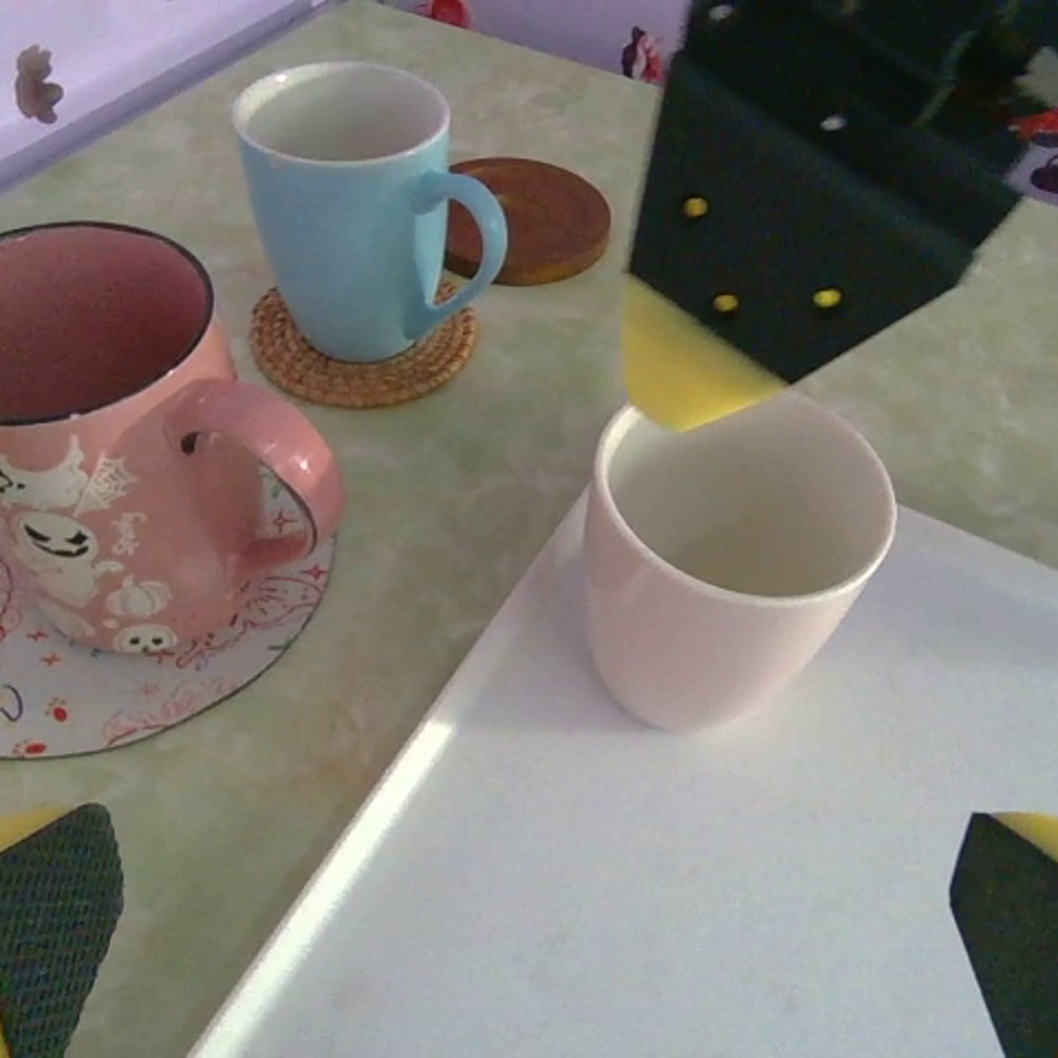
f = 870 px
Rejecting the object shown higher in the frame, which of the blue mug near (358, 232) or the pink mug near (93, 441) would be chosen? the pink mug
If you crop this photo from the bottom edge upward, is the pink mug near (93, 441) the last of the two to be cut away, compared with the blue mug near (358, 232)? no
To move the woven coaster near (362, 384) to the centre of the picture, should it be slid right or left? right
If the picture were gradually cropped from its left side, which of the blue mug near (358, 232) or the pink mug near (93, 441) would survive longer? the blue mug
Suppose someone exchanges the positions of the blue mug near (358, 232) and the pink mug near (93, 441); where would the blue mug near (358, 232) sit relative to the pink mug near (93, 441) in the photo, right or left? left
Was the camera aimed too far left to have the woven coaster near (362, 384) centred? no
